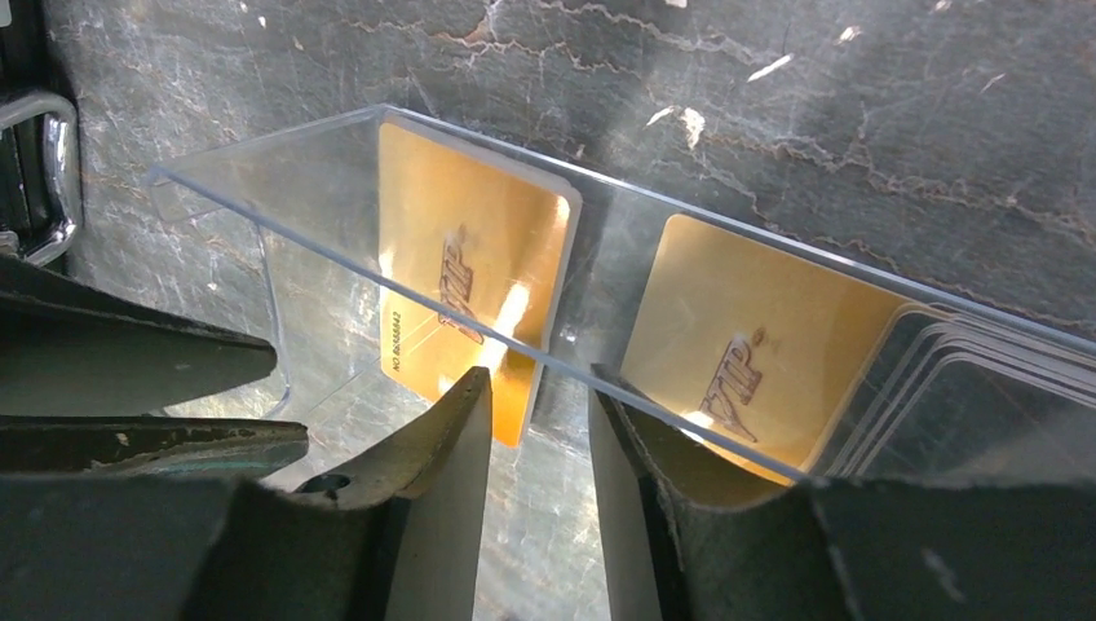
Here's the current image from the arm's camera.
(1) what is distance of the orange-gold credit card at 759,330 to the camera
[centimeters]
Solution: 12.4 centimeters.
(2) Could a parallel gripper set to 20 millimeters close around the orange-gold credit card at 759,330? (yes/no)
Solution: No
